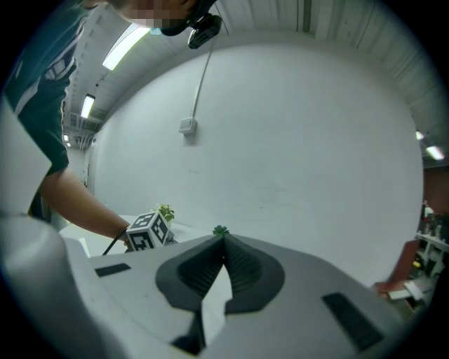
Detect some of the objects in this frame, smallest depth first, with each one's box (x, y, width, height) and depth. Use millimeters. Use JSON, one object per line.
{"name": "small green succulent", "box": [213, 225, 16, 10], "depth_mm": 418}
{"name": "green potted plant", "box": [154, 204, 21, 21], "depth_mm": 434}
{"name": "white wall socket box", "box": [179, 117, 17, 18], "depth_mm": 541}

